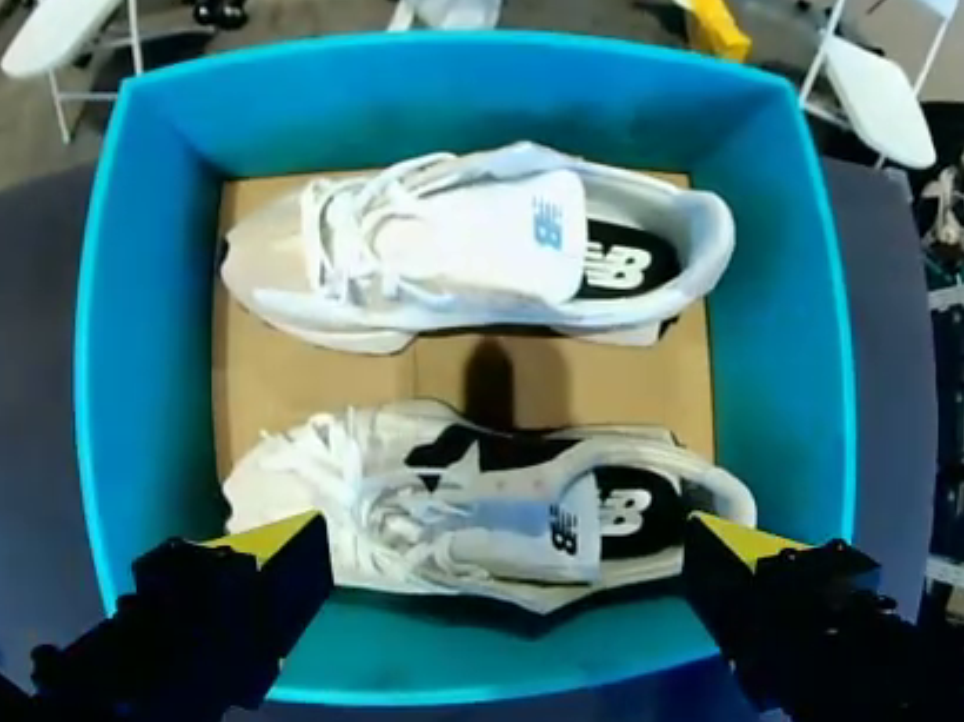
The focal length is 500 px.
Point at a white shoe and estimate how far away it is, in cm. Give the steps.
Position in the image: (525, 234)
Edges: (474, 157), (479, 326)
Apparent span = √((479 − 474)² + (326 − 157)²) = 169 px
Real span ≈ 8.3 cm
Depth = focal length × real span / apparent span = 500 × 8.3 / 169 = 24.6 cm
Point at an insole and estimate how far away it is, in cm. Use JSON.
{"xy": [628, 262], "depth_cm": 29.8}
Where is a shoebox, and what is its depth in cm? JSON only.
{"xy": [205, 128], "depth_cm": 23.7}
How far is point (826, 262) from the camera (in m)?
0.219
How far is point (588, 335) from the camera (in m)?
0.328
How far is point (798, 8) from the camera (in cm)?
141.6
